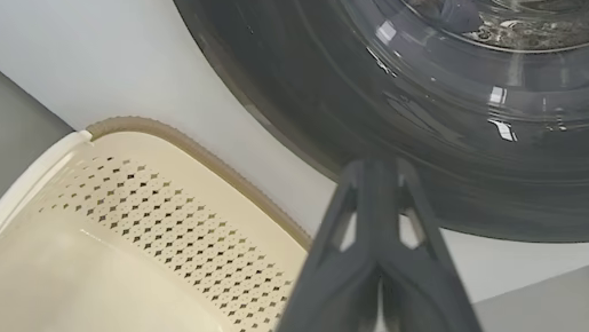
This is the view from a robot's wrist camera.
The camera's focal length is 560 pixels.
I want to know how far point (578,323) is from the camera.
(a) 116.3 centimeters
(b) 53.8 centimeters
a
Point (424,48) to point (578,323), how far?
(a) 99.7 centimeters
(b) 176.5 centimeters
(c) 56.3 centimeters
a
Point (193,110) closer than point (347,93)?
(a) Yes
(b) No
b
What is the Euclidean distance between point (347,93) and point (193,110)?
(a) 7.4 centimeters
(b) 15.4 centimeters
b
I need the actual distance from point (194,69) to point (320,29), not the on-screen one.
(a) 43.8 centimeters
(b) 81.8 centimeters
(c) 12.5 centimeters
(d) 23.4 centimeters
c
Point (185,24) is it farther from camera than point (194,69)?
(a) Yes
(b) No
b
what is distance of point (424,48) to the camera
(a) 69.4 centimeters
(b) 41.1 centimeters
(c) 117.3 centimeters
b
